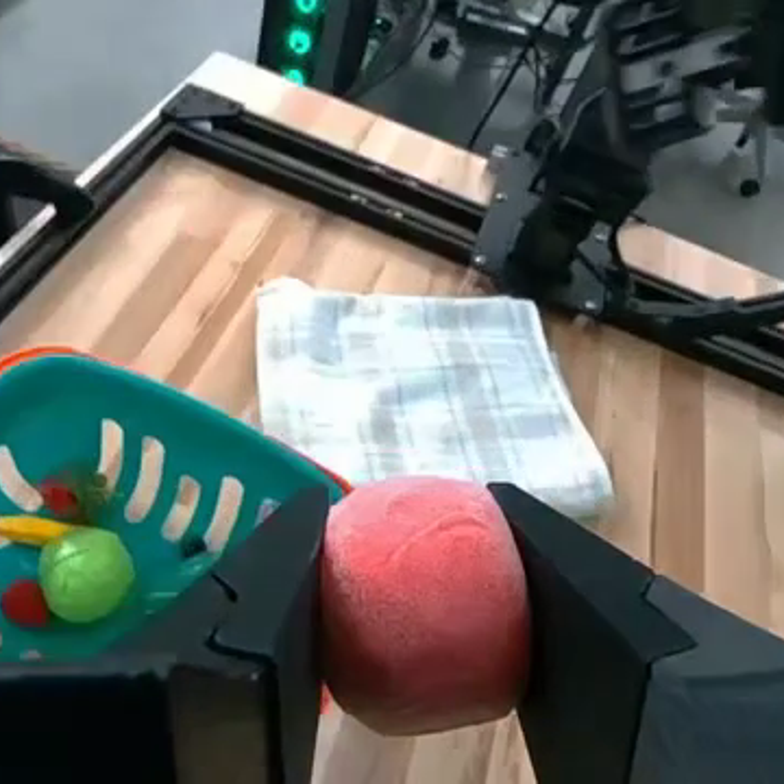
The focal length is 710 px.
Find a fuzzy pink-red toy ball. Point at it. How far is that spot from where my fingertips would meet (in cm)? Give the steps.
Where the fingertips would meet: pixel (421, 521), depth ≈ 11.0 cm
Fuzzy pink-red toy ball: pixel (425, 597), depth ≈ 7.9 cm
Ahead = object depth - fingertip depth = 7.9 - 11.0 = -3.1 cm
Right of the fingertips ≈ -0.2 cm
Down from the fingertips ≈ 0.3 cm
Distance = √(ahead² + right² + down²) = √((-3.1)² + (-0.2)² + 0.3²) = 3.1 cm
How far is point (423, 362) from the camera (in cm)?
53.5
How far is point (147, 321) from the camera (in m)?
0.531
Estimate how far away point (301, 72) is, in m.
1.676
